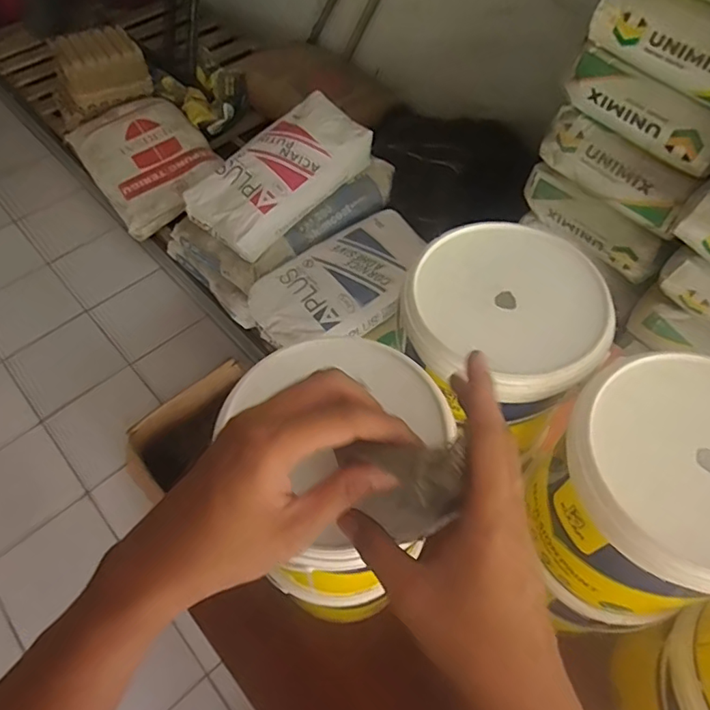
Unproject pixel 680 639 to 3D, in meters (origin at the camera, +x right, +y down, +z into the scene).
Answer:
(0.307, 0.268, 0.510)

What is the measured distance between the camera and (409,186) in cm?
164.4

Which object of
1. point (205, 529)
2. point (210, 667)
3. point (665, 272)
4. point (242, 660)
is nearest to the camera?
point (205, 529)

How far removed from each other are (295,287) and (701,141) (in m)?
0.925

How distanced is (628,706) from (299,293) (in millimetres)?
1086

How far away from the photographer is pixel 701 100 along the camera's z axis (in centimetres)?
91.2

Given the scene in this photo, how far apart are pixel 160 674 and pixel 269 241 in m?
1.080

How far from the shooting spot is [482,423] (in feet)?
0.910

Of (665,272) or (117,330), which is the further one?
(117,330)

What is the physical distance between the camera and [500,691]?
0.247 meters

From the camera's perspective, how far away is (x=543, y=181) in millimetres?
1247

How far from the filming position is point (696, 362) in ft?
1.443

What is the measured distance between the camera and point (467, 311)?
483mm

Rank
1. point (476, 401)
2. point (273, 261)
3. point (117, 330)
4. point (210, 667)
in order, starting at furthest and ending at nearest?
point (117, 330)
point (273, 261)
point (210, 667)
point (476, 401)

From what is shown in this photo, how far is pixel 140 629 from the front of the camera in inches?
10.08

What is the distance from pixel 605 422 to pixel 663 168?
81.3 cm

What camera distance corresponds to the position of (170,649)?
1248 mm

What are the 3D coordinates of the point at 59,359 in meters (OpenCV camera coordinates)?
(-0.919, 0.014, 1.682)

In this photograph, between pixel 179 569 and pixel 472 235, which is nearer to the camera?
pixel 179 569

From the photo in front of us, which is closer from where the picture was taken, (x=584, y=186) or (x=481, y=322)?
(x=481, y=322)

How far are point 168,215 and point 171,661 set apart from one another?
1.301 meters

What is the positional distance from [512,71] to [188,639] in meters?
2.281

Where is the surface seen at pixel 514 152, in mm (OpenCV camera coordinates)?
(457, -581, 1551)
